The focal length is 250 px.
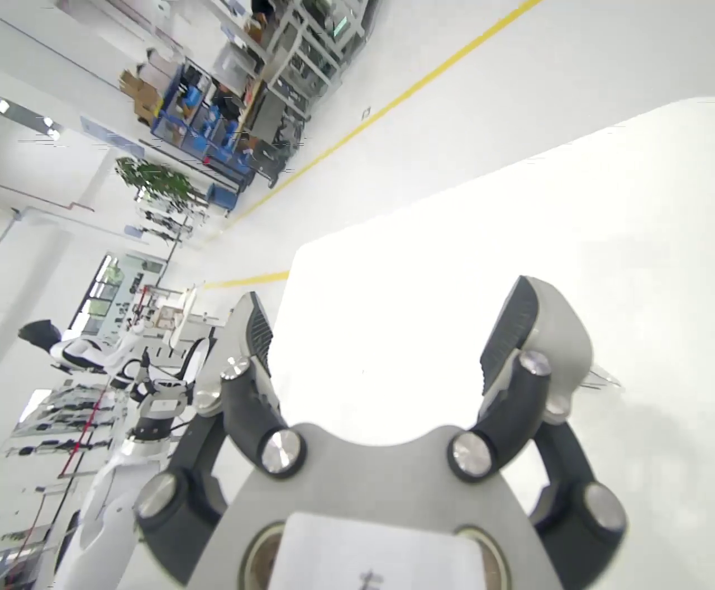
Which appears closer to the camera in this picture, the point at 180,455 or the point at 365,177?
the point at 180,455

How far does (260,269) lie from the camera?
3144 mm

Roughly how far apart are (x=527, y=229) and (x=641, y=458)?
0.283 m

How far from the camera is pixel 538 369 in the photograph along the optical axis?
73mm

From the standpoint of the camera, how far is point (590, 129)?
1010 mm

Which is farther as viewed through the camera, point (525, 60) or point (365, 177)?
point (365, 177)

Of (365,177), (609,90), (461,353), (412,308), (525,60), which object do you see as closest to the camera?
(461,353)

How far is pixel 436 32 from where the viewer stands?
2.054 meters

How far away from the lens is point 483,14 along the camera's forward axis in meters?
1.717

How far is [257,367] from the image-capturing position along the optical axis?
0.277 ft

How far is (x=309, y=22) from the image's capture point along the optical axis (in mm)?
2966

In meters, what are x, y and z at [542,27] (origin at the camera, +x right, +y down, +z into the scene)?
(0.883, -1.339, 1.340)

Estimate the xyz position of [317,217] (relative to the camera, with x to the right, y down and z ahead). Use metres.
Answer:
(-0.613, -0.583, 2.494)

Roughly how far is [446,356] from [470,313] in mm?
81

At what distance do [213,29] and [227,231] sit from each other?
3188mm

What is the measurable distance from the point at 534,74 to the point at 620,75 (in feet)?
1.331

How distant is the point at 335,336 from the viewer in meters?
0.615
